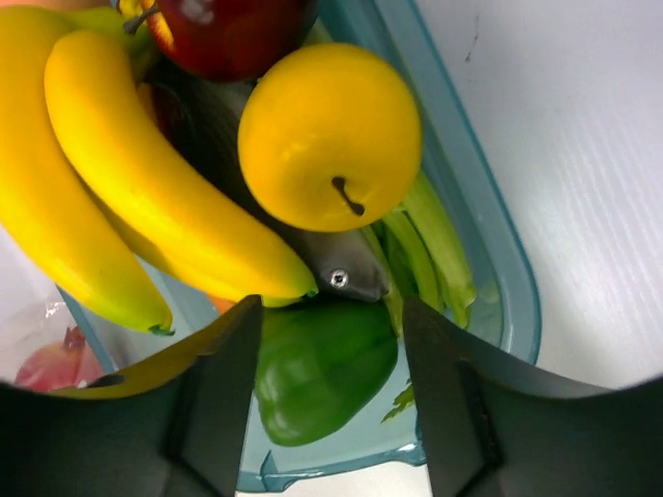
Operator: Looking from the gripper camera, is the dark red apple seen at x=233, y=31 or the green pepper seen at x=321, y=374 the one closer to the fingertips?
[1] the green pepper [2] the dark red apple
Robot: [1]
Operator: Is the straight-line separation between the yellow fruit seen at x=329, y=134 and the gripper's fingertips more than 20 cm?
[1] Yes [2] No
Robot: [2]
